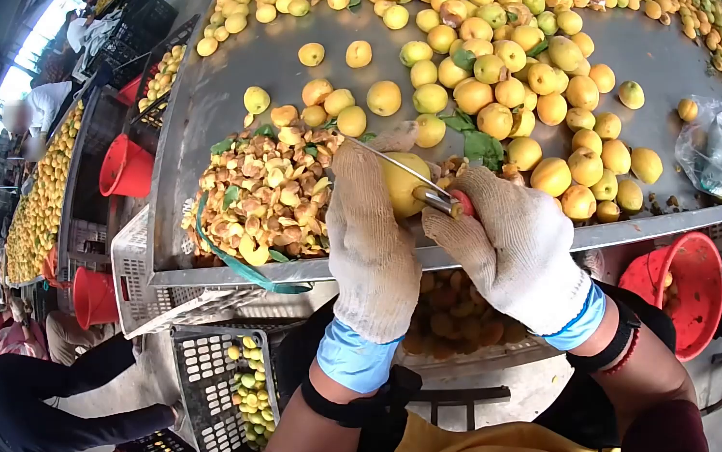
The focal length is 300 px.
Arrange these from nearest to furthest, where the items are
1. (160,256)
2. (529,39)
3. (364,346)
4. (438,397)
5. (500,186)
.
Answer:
(500,186), (364,346), (529,39), (160,256), (438,397)

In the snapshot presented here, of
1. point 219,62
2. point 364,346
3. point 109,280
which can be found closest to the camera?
point 364,346

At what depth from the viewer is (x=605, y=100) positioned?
1.125 ft

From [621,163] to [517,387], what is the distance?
650mm

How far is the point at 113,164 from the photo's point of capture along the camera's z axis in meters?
1.077

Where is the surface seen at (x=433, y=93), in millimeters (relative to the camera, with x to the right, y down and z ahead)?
(98, -184, 376)

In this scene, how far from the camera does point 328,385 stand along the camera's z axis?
218 mm

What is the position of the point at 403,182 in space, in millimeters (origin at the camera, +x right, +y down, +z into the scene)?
(26, -28, 186)

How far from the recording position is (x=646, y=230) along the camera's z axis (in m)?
0.244

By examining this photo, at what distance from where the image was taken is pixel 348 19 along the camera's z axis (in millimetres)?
531

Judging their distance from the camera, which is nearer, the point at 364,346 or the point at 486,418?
the point at 364,346

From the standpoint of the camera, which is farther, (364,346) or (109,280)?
(109,280)

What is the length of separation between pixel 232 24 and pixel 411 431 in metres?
0.919

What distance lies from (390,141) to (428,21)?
358 millimetres

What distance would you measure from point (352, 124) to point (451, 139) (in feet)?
0.471

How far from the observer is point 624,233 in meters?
0.253

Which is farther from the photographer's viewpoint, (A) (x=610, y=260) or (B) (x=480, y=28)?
(A) (x=610, y=260)

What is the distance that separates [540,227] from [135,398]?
2.003 metres

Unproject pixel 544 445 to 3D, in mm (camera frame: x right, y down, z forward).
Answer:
(227, 279, 245)

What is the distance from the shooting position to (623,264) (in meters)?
0.602

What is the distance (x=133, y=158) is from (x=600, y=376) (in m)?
1.731

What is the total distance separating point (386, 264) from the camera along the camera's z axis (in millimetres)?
179

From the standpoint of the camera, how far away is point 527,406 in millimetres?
621
